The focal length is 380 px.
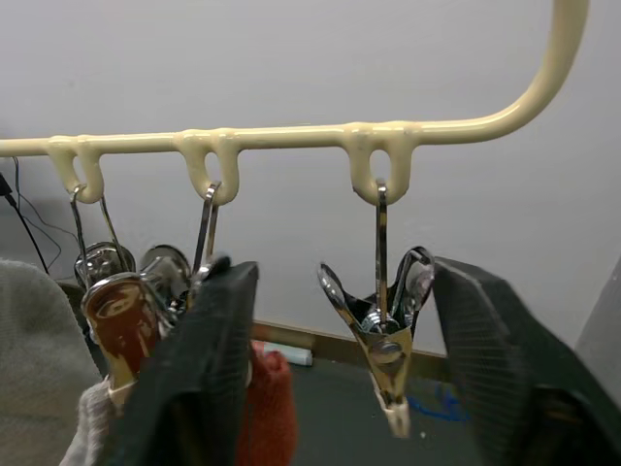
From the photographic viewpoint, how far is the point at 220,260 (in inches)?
3.67

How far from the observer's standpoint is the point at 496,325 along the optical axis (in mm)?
69

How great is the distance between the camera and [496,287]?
0.258 ft

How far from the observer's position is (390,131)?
0.098 m

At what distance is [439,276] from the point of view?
0.095 m

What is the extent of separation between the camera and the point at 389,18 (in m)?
0.692

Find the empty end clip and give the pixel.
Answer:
(380,340)
